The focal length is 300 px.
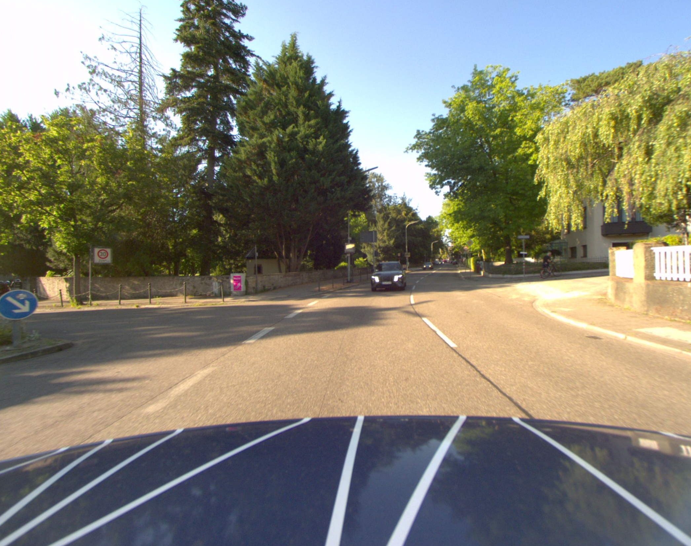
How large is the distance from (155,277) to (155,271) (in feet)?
2.29

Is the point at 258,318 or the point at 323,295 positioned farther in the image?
the point at 323,295

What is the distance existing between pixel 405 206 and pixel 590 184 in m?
64.9

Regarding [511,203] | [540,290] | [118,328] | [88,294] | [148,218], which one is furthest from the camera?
[511,203]

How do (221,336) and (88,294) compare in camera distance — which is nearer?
(221,336)

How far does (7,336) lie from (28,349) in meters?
0.90

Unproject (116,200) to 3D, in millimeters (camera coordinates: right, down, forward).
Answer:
(-10956, -3529, 15072)

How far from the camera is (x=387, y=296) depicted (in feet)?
50.7

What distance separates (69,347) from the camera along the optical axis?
750 centimetres

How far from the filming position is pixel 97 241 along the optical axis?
748 inches

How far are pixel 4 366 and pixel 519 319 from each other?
11.7 m

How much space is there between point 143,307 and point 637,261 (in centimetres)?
1947

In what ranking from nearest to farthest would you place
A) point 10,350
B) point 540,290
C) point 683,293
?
point 683,293 < point 10,350 < point 540,290

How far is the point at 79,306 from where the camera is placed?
58.6 feet

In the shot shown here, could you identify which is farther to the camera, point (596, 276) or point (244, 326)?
point (596, 276)

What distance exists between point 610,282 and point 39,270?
43.8 meters

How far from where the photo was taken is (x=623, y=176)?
6451 millimetres

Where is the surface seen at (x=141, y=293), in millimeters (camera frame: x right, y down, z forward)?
(-10391, 1037, 16063)

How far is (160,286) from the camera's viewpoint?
19274mm

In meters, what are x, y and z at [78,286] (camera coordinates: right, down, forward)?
(-14.98, 0.72, 17.89)

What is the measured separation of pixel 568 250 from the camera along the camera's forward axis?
28785 millimetres

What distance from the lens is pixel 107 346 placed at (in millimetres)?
7478

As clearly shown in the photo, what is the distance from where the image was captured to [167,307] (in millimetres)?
14914
